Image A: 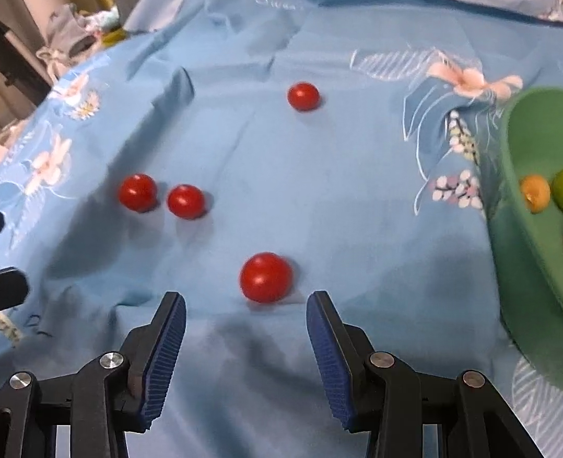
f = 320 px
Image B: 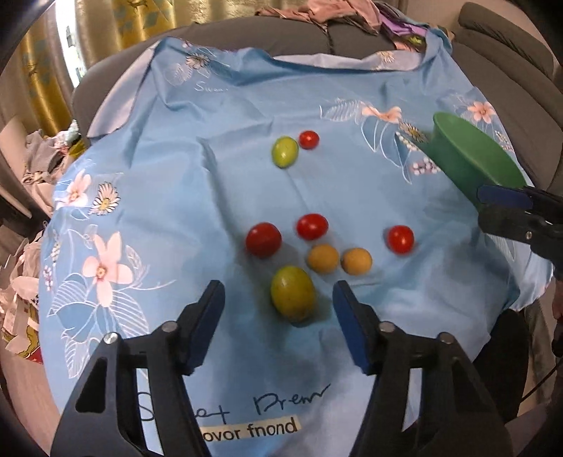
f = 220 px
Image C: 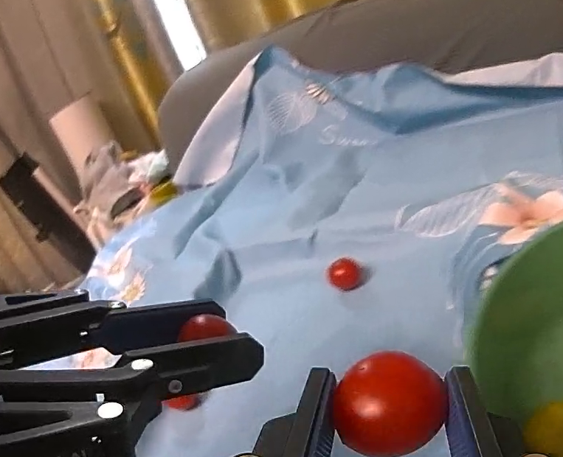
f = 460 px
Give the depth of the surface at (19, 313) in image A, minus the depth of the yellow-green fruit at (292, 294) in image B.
0.049m
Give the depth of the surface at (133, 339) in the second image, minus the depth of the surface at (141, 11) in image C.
-1.032m
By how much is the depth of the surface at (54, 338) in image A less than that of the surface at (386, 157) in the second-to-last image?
0.122m
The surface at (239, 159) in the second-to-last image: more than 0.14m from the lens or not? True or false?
True
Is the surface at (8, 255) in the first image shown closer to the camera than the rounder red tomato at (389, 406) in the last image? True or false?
False
